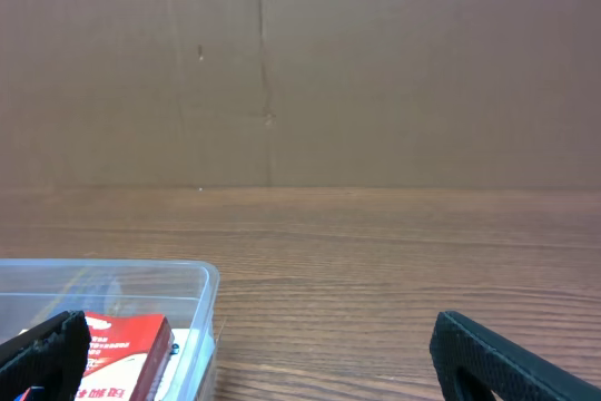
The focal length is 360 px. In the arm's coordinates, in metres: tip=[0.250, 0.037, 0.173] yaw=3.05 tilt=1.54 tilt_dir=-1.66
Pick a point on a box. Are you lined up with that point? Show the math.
Box: pixel (2, 294)
Where the gripper would land if it went straight down: below the image
Error right in the image ≈ -0.235 m
Error up in the image ≈ 0.178 m
Image right, in the arm's axes = (cos(yaw), sin(yaw)) = (cos(3.05), sin(3.05)) = (-0.996, 0.091)
Image up, in the arm's axes = (-sin(yaw), cos(yaw)) = (-0.091, -0.996)
Move = error right × image right + error up × image up = -0.235 × (-0.996, 0.091) + 0.178 × (-0.091, -0.996) = (0.218, -0.199) m
New position = tip + move = (0.250, 0.037) + (0.218, -0.199) = (0.468, -0.162) m
Distance to move = √(0.218² + (-0.199)²) = 0.295 m
Lined up (within 0.02 m)? 0.295 ≥ 0.02, so no
